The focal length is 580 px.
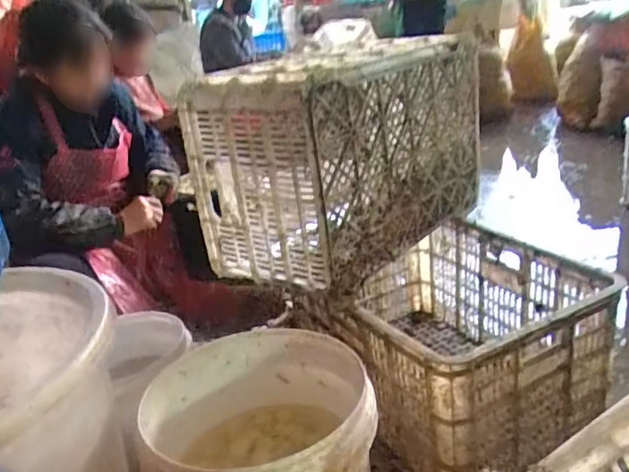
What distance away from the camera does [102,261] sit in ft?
4.545

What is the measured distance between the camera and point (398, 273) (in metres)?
1.509

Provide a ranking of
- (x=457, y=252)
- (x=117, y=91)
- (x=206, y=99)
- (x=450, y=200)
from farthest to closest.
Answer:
(x=117, y=91) → (x=457, y=252) → (x=450, y=200) → (x=206, y=99)

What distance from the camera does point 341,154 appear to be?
0.957m

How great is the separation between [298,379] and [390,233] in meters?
0.340

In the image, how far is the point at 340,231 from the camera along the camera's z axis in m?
0.997

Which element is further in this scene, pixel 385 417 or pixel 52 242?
pixel 52 242

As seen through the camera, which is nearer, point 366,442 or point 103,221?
point 366,442

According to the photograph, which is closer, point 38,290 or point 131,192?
point 38,290

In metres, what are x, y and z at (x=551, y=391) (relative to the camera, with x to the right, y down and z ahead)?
(0.409, 0.268, 0.995)

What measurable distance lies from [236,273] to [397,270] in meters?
0.513

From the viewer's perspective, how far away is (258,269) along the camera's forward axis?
1.108 metres

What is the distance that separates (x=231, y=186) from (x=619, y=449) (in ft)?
2.544

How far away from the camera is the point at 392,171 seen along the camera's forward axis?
1.078m

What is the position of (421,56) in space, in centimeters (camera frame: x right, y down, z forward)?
(20.3, -34.1, 109.4)

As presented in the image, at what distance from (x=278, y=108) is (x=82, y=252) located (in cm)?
68.3

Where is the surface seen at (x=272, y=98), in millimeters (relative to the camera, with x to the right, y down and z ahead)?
(-69, -225, 942)

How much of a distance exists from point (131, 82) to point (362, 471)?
208.3 cm

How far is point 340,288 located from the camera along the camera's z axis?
1.016 m

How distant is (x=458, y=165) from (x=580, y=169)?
1.418 meters

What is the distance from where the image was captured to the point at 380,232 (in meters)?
1.067

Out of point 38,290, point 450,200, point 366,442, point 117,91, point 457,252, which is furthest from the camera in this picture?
point 117,91

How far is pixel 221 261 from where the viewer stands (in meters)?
1.187
